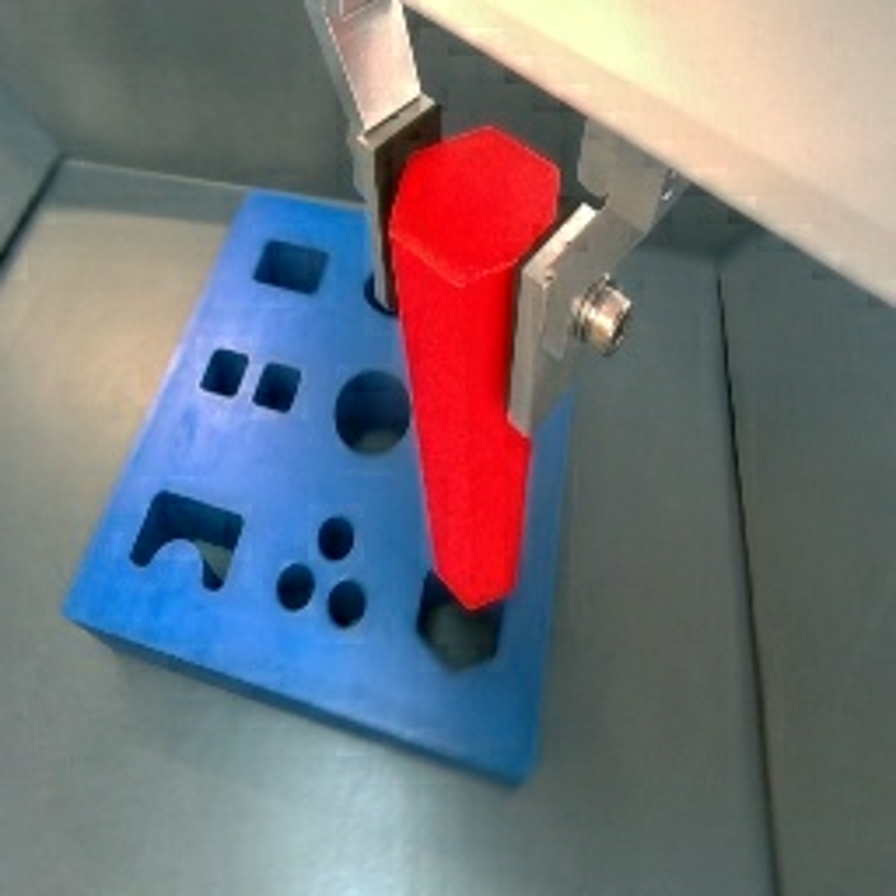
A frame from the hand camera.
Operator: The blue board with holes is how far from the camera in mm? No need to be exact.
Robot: 275 mm
